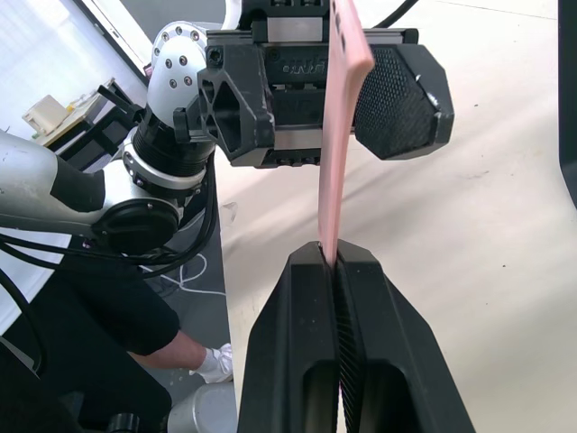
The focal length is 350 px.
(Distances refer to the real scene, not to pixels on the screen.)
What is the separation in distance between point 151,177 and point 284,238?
0.413 feet

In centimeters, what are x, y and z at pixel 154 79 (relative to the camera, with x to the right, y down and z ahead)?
(-8.6, -8.7, 22.8)

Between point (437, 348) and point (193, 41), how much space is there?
0.215 meters

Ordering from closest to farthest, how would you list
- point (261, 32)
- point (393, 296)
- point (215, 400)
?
point (393, 296) < point (261, 32) < point (215, 400)

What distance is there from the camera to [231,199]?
1.389ft

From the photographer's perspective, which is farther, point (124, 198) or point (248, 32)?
point (124, 198)

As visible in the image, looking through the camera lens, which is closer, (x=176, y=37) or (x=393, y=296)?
(x=393, y=296)

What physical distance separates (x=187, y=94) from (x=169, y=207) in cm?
10.2

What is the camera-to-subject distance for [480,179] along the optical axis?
259 mm

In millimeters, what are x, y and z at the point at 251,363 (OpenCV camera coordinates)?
(-6, 26, 62)

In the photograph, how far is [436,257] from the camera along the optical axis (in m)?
0.234

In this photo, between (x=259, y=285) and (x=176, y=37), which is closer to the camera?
(x=176, y=37)

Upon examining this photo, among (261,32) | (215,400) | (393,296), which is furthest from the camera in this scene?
(215,400)

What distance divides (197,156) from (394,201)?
159 mm

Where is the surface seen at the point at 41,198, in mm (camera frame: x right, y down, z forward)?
(-179, -12, 256)

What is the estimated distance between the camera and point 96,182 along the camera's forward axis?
281 mm

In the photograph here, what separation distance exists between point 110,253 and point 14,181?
0.293 feet

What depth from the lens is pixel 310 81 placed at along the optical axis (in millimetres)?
131

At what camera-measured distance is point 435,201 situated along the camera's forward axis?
26.5 cm

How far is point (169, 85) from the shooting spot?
223 millimetres

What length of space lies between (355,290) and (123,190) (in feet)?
0.830

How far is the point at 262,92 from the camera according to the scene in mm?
94

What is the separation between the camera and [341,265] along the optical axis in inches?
2.96
